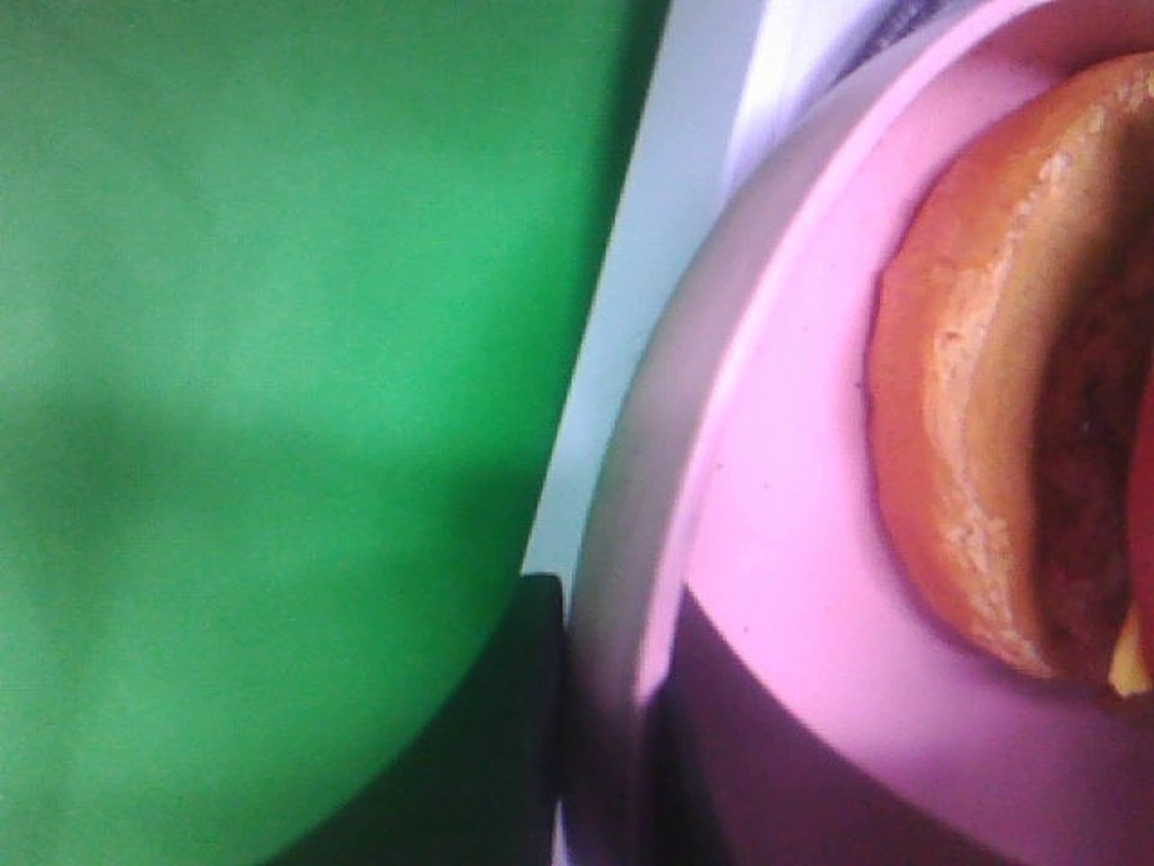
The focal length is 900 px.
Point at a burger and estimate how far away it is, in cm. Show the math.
Pixel: (1010, 397)
Endpoints: (1009, 116), (1009, 666)
Apparent size = 666 - 116 = 550 px
Real size: about 8.3 cm
Distance from the camera = focal length * real size / apparent size = 900 * 8.3 / 550 = 13.6 cm
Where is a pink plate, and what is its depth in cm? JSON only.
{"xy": [776, 506], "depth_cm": 13.9}
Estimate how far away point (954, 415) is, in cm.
12.8
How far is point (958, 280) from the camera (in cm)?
12.8
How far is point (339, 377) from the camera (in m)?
0.163
